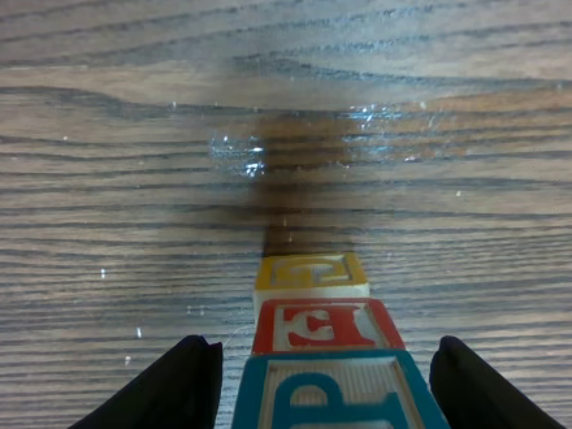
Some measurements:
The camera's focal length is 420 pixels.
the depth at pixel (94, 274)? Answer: 13.9 cm
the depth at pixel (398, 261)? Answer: 13.5 cm
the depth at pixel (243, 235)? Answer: 13.5 cm
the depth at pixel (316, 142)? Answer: 12.9 cm
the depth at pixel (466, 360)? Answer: 7.6 cm
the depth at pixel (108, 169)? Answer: 13.3 cm
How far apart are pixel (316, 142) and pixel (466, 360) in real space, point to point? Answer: 7.6 cm
